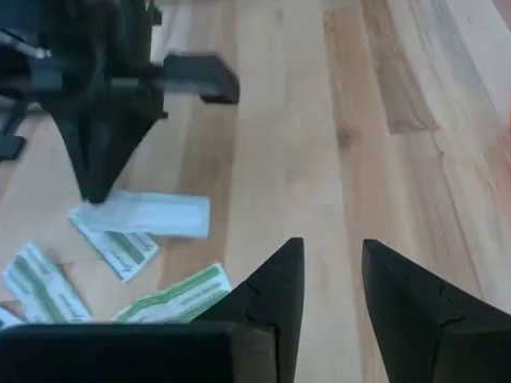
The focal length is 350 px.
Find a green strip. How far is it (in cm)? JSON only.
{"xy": [183, 286], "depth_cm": 23.6}
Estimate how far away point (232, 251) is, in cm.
24.6
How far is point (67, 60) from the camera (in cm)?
19.8
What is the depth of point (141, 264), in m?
0.25
